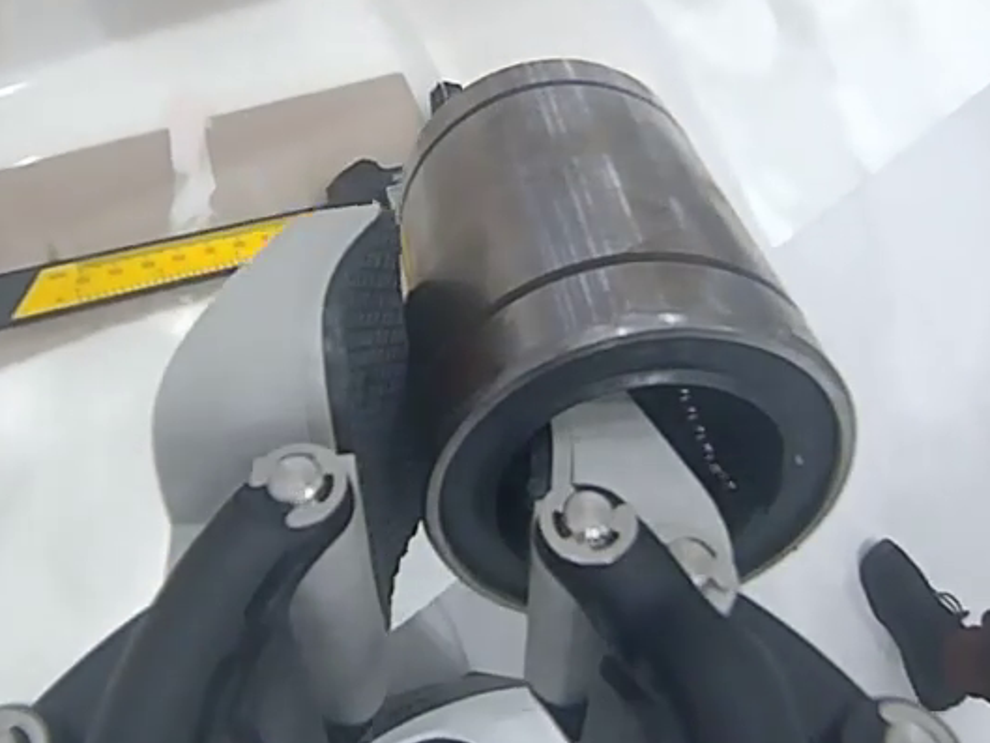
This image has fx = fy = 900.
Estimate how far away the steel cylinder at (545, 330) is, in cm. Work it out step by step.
True size ~ 5.0 cm
Endpoints: (410, 350), (788, 295)
Size in pixels = sqrt((788 - 410)**2 + (350 - 295)**2) = 382 px
Depth = focal length * true size / size in pixels = 900 * 5.0 / 382 = 11.8 cm
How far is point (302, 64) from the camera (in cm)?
33.5
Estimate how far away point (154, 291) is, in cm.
28.2
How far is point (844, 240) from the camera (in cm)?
157.3
